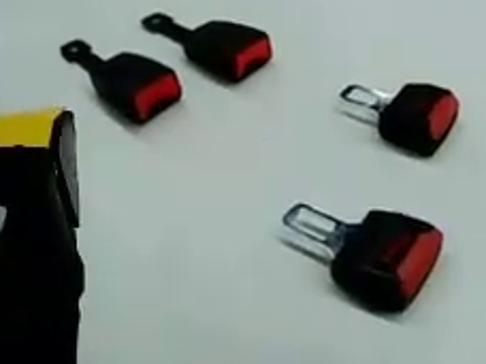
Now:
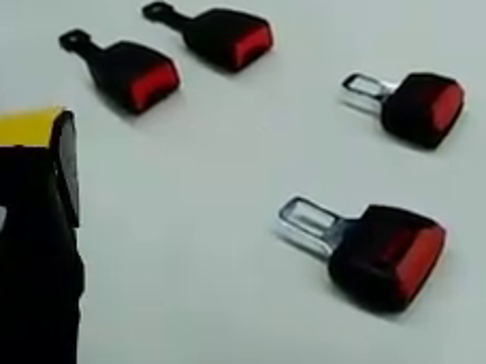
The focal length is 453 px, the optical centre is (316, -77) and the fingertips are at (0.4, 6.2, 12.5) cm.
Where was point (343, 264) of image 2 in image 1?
[346, 267]
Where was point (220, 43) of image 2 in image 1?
[220, 54]
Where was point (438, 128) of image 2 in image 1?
[433, 137]
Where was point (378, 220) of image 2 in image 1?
[379, 225]
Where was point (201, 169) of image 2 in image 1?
[204, 177]
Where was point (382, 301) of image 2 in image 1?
[384, 301]
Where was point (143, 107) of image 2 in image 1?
[146, 117]
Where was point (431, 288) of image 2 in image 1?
[430, 289]
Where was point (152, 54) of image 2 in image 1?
[154, 65]
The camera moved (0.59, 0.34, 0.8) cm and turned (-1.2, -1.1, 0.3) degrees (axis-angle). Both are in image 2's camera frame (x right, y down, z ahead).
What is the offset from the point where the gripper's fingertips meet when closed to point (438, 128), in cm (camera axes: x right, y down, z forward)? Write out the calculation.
In image 1: (433, 137)
Lens distortion: too large to triangulate
Depth by eye ≈ 26.3 cm
Right of the camera ≈ 7.8 cm
Down from the camera ≈ 13.3 cm
Offset = (right, down, depth) - fingertips = (7.8, 13.3, 26.3) - (0.4, 6.2, 12.5) = (7.4, 7.1, 13.8) cm
If I closed now, would that point be between the fingertips? no
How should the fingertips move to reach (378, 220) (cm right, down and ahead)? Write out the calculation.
In image 1: (379, 225)
Lens distortion: too large to triangulate
Depth by eye ≈ 18.9 cm
Right of the camera ≈ 3.1 cm
Down from the camera ≈ 14.9 cm
Offset = (right, down, depth) - fingertips = (3.1, 14.9, 18.9) - (0.4, 6.2, 12.5) = (2.7, 8.7, 6.4) cm
If I closed now, would that point be between the fingertips? no
